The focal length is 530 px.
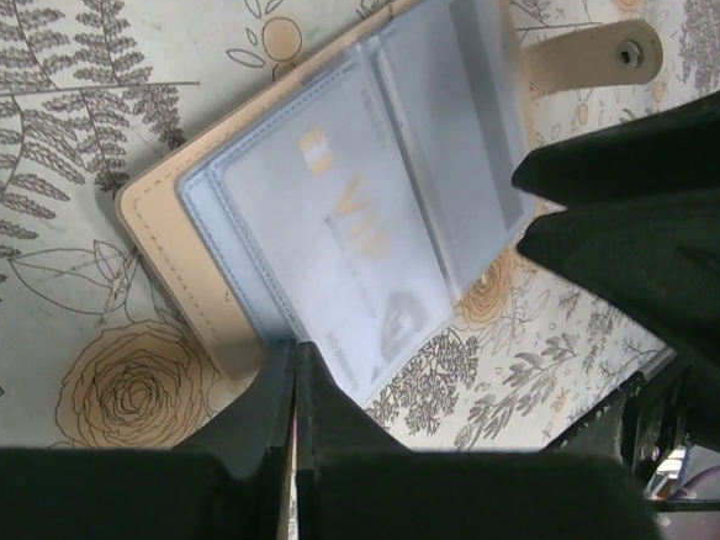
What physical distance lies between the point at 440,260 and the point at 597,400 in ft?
0.644

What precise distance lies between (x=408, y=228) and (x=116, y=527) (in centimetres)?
15.0

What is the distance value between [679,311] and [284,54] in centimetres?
12.4

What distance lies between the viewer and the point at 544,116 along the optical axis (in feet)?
0.775

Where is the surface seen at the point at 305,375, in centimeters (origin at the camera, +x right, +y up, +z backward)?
(-1.2, -2.3, -11.4)

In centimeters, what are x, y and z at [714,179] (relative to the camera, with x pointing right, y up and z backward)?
(9.9, 2.5, -16.0)

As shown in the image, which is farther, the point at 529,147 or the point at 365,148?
the point at 529,147

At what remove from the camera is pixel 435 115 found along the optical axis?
0.177 m

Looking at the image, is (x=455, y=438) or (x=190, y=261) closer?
(x=190, y=261)

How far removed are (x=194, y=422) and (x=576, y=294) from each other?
0.216 m

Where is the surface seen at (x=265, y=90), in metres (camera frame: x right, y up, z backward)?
(-0.024, 0.045, -0.133)

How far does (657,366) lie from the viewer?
0.389 m

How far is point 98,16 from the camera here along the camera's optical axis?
0.106 metres

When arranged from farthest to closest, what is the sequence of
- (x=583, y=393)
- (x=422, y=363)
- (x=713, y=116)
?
(x=583, y=393) → (x=422, y=363) → (x=713, y=116)

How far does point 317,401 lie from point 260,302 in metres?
0.048

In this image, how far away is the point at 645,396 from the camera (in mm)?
363

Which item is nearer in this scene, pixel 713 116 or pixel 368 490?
pixel 368 490

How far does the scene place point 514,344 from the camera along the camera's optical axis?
0.814 feet

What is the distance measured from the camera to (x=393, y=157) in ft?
0.544

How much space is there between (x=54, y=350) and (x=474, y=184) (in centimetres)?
14.5

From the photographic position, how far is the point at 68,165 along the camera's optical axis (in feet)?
0.349

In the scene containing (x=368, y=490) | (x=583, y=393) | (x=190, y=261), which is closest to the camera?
(x=368, y=490)

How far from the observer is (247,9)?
0.429ft
